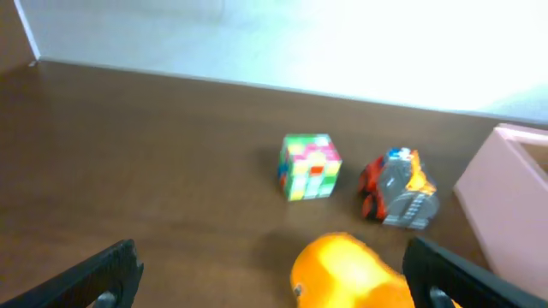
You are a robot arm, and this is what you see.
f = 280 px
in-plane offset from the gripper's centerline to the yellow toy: Right 5.5cm, then down 9.9cm
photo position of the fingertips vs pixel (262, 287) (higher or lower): Higher
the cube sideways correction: Right 3.9cm
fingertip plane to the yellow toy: 7.6cm
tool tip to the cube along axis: 20.8cm
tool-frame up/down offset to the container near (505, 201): Down 10.2cm
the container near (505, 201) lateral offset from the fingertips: Right 24.7cm
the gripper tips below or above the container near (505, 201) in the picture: Below
